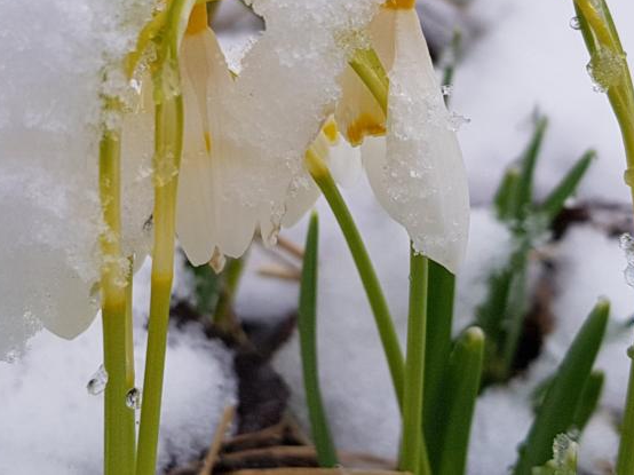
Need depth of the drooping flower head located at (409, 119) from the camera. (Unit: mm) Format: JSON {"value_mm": 145}
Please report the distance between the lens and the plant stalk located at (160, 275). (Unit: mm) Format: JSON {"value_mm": 137}
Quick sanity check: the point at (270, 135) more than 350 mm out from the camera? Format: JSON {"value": false}
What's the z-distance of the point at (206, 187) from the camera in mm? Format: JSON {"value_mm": 151}
